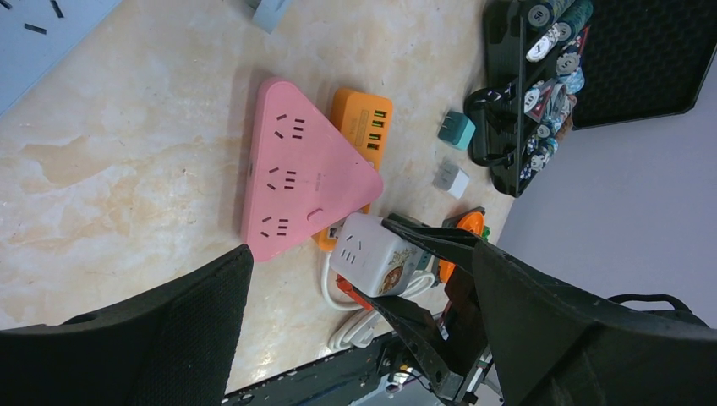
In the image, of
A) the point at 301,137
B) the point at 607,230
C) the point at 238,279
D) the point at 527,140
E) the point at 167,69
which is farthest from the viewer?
the point at 607,230

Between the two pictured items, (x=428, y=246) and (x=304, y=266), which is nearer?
(x=428, y=246)

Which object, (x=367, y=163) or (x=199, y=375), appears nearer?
(x=199, y=375)

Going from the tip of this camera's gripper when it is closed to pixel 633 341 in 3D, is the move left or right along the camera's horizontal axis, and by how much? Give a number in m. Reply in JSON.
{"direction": "right", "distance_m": 0.045}

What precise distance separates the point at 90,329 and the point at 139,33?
224 mm

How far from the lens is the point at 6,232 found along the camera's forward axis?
0.697ft

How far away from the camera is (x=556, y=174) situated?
0.80 meters

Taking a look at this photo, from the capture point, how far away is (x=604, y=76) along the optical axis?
2.105 feet

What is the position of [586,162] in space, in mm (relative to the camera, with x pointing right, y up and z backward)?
(466, 84, -761)

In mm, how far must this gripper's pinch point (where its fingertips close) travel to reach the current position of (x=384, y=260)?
152

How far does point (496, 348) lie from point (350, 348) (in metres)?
0.45

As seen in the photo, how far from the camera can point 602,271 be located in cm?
73.9

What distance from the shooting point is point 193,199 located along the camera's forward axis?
28.6cm

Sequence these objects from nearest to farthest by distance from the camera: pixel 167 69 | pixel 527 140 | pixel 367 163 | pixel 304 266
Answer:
pixel 167 69, pixel 367 163, pixel 304 266, pixel 527 140

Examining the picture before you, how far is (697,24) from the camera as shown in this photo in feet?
1.82

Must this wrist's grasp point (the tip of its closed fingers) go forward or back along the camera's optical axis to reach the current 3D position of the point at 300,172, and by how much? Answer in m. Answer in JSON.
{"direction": "forward", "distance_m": 0.148}

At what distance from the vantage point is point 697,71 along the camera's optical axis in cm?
60.6

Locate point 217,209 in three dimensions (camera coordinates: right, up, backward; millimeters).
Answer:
(-123, -5, -304)

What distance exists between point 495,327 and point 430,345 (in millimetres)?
162

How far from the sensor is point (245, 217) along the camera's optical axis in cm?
29.8

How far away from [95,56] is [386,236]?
0.747ft

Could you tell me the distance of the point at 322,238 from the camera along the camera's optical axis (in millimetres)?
366

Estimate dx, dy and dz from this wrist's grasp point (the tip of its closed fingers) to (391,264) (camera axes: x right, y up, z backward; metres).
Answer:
(0.023, -0.031, -0.155)

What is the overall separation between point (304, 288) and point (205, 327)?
0.32m

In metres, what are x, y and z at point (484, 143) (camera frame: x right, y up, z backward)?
(0.182, 0.091, -0.554)

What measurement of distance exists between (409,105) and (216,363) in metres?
0.38
